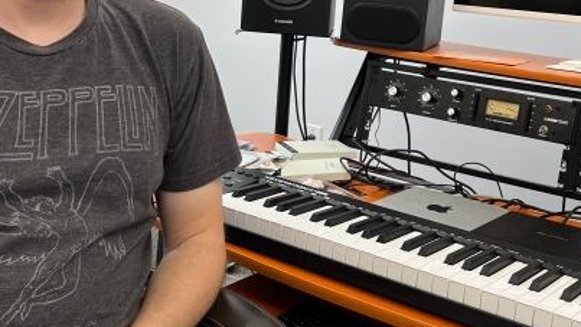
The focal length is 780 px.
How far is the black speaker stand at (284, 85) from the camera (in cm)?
213.3
